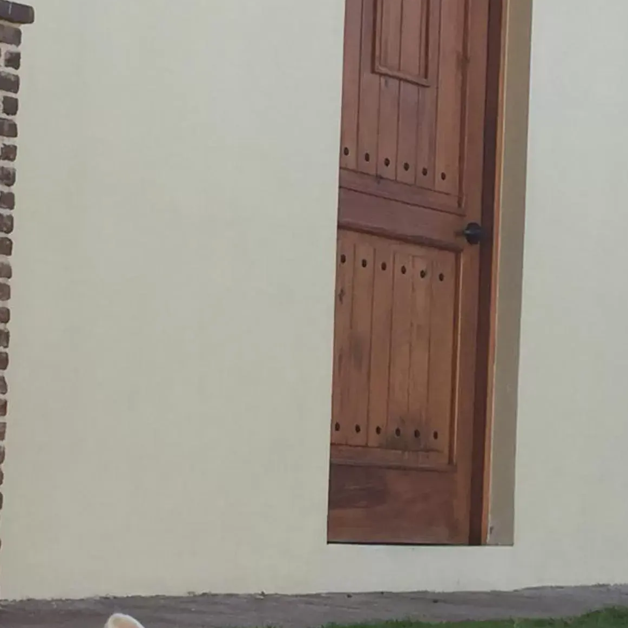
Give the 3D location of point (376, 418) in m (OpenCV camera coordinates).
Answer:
(0.30, 0.50, 7.93)

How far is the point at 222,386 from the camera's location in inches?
272

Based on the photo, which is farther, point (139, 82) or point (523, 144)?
point (523, 144)

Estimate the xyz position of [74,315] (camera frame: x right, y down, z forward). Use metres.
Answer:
(-0.91, 0.01, 6.35)

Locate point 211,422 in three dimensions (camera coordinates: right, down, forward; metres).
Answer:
(-0.42, 0.45, 6.87)

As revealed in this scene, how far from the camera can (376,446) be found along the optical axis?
7.91 m

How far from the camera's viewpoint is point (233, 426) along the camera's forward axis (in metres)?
6.95

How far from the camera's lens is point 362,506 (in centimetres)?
780

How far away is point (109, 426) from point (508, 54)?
10.9 ft

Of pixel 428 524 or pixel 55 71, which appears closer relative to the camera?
pixel 55 71

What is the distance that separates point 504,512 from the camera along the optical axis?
837 centimetres

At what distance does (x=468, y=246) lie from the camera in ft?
27.8

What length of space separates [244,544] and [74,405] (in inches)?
42.1

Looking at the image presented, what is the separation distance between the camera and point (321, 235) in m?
7.34

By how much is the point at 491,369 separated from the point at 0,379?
3.22 m

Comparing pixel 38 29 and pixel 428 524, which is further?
pixel 428 524

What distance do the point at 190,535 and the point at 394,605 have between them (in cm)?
89

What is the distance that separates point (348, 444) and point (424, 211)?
4.18 feet

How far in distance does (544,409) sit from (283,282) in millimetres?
2004

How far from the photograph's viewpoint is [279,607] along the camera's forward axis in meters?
6.28

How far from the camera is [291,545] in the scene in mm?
7155
